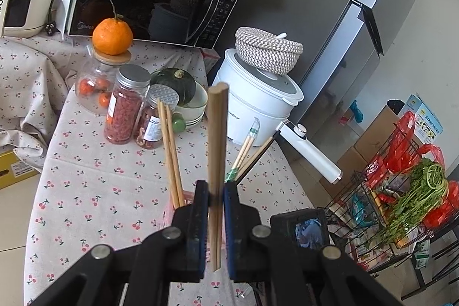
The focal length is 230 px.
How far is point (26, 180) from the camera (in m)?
0.509
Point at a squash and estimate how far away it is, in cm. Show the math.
Pixel: (178, 79)
Opposite edges: (158, 70), (193, 96)
Size in the image = √((193 - 158)² + (96 - 70)²) = 44 px
True size ≈ 10.0 cm
Distance from the camera = focal length · true size / size in the image = 230 · 10.0 / 44 = 52.3 cm
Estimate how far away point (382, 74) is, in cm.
217.0
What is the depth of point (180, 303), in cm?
24.6
